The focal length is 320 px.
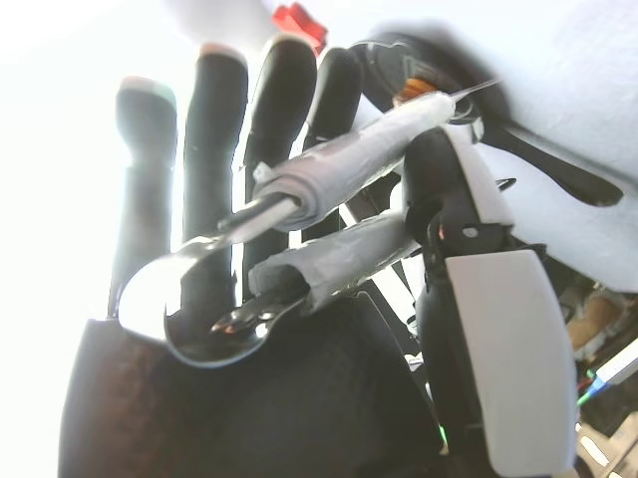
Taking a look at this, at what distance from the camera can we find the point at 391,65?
0.329 m

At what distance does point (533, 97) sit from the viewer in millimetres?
238

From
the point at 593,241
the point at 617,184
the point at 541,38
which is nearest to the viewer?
the point at 541,38

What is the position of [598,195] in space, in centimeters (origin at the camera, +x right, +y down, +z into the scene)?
(24.5, -5.4, 26.7)

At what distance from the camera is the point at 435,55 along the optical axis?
0.816 ft

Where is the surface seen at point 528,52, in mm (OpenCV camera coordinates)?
(139, -137, 202)

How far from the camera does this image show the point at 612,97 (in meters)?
0.192

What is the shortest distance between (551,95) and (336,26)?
214 mm

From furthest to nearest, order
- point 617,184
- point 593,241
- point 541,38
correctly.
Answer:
point 593,241
point 617,184
point 541,38

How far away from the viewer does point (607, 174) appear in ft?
0.895

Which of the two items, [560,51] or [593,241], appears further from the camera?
[593,241]

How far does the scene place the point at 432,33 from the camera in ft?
0.790

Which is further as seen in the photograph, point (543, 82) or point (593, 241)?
point (593, 241)

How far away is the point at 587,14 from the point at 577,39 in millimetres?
19

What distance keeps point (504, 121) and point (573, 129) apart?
0.062 meters

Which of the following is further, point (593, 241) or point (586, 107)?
point (593, 241)

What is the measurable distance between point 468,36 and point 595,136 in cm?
12.9

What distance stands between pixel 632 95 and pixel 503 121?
0.118 metres

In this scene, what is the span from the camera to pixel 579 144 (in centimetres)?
25.8

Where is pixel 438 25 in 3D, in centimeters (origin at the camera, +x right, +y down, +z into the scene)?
(8.8, -17.3, 22.8)

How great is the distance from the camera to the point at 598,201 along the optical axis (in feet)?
0.892

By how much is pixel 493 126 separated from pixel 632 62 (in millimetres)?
134

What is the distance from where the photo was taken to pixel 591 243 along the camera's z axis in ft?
1.480
